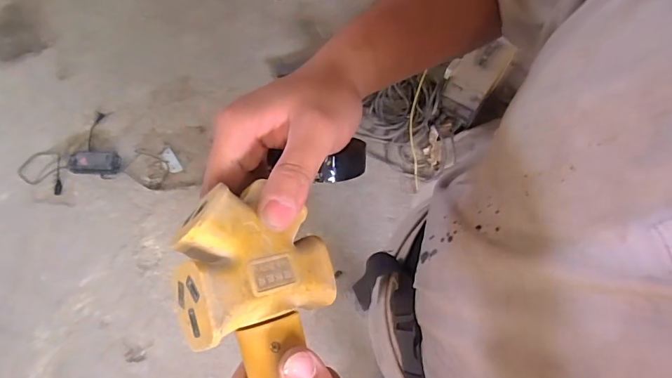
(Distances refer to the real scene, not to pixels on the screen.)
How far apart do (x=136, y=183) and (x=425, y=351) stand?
63.38 inches

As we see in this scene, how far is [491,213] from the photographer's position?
0.31 metres

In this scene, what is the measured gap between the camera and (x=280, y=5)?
2.10 meters

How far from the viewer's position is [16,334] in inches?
58.34

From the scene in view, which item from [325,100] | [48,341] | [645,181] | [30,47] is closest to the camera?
[645,181]

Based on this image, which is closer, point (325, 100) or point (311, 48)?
point (325, 100)

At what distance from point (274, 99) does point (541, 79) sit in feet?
0.56

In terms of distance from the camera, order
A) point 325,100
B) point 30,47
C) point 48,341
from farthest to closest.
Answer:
point 30,47 → point 48,341 → point 325,100

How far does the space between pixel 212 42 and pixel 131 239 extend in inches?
38.63

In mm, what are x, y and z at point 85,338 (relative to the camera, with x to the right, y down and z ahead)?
(-867, 517, 1482)

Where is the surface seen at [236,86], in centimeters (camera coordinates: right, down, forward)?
(-47.0, -48.0, 200.8)

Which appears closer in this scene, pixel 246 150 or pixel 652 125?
pixel 652 125

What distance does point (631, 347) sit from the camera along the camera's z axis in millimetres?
200

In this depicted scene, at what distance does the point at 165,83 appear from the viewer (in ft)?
6.21

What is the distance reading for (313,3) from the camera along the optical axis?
211.7 centimetres

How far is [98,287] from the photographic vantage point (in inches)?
61.58

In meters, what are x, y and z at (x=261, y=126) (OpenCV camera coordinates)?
(-0.044, -0.037, 0.251)

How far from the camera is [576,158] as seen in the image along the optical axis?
0.24m

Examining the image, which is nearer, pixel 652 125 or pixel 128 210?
pixel 652 125

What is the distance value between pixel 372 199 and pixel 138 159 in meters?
0.96

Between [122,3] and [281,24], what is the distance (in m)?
0.75

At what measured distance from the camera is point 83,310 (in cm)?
153.0

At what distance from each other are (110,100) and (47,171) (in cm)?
38.4
